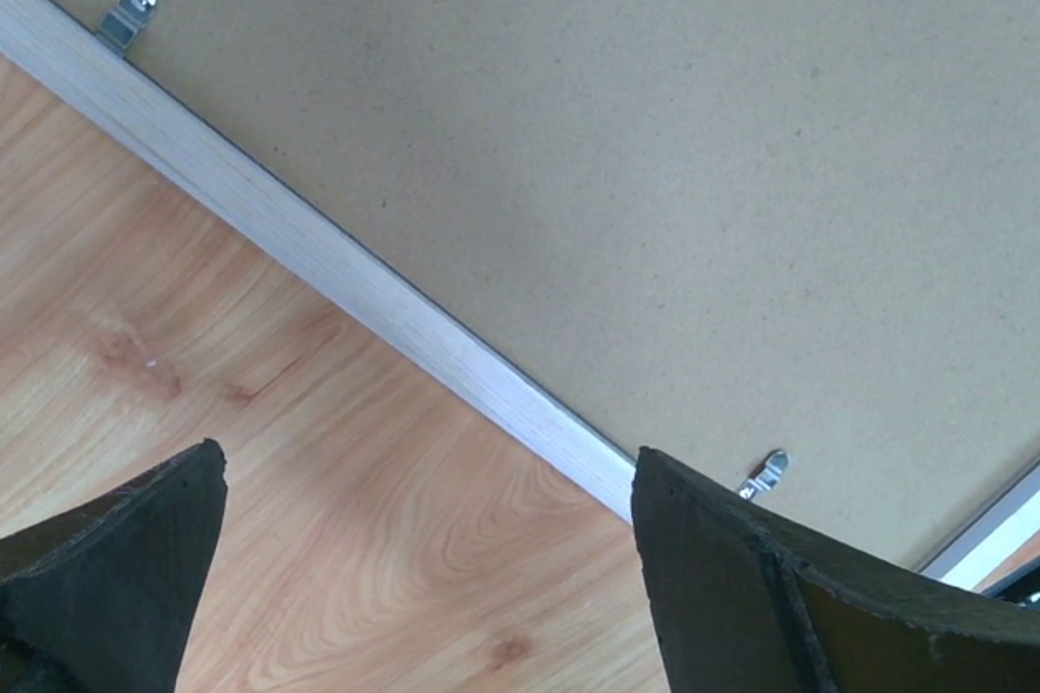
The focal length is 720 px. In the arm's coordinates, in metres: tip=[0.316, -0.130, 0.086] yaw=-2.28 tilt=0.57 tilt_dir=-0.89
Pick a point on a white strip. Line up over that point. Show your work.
White strip: at (446, 344)
Going straight down, the gripper lands at: (398, 353)
Error right in the picture ~ 0.015 m
Error up in the picture ~ 0.002 m
Picture right, in the arm's axes = (cos(yaw), sin(yaw)) = (cos(-2.28), sin(-2.28)) = (-0.651, -0.759)
Picture up, in the arm's axes = (-sin(yaw), cos(yaw)) = (0.759, -0.651)
Move = error right * picture right + error up * picture up = 0.015 * (-0.651, -0.759) + 0.002 * (0.759, -0.651) = (-0.008, -0.013) m
Goal = tip + move = (0.316, -0.130) + (-0.008, -0.013) = (0.308, -0.143) m
Distance to move = sqrt((-0.008)**2 + (-0.013)**2) = 0.015 m
Lined up to begin with (within 0.02 m)? 0.015 < 0.02, so yes
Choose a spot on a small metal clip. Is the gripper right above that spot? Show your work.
Small metal clip: at (127, 17)
Going straight down, the gripper lands at: (398, 353)
Error right in the picture ~ -0.068 m
Error up in the picture ~ 0.092 m
Picture right, in the arm's axes = (cos(yaw), sin(yaw)) = (cos(-2.28), sin(-2.28)) = (-0.651, -0.759)
Picture up, in the arm's axes = (-sin(yaw), cos(yaw)) = (0.759, -0.651)
Move = error right * picture right + error up * picture up = -0.068 * (-0.651, -0.759) + 0.092 * (0.759, -0.651) = (0.114, -0.008) m
Goal = tip + move = (0.316, -0.130) + (0.114, -0.008) = (0.430, -0.138) m
Distance to move = sqrt(0.114**2 + (-0.008)**2) = 0.114 m
Lined up (within 0.02 m)? 0.114 >= 0.02, so no
